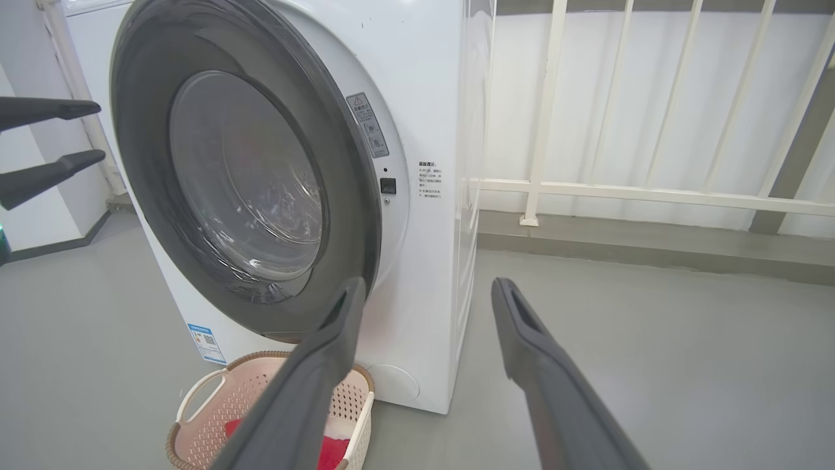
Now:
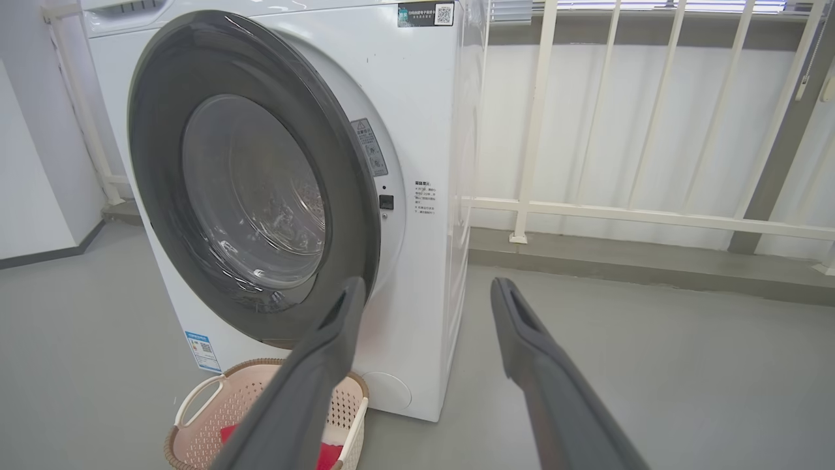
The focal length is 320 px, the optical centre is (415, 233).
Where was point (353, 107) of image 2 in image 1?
[349, 80]
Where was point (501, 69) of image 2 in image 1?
[510, 41]
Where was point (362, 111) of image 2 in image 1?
[359, 85]
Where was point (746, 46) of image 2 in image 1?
[777, 9]
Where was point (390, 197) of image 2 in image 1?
[392, 180]
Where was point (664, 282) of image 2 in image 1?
[682, 265]
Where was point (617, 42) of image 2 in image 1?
[636, 8]
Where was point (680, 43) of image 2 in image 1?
[704, 8]
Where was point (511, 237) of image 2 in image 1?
[522, 220]
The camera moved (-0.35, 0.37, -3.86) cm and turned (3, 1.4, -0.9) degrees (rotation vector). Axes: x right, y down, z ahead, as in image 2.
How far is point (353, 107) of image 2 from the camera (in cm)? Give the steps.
In image 1: (349, 80)
Lens distortion: small
Corrected for the turn = (349, 80) rotated by (-3, -1.4, 0.9) degrees = (345, 98)
Shift in y = 98 − 107 = -9 px, too small to triangulate
Depth by eye ≈ 44.8 cm
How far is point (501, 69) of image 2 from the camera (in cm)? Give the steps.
In image 1: (510, 41)
Lens distortion: small
Corrected for the turn = (510, 41) rotated by (-3, -1.4, 0.9) degrees = (502, 66)
Shift in y = 66 − 69 = -3 px, too small to triangulate
Depth by eye ≈ 118.6 cm
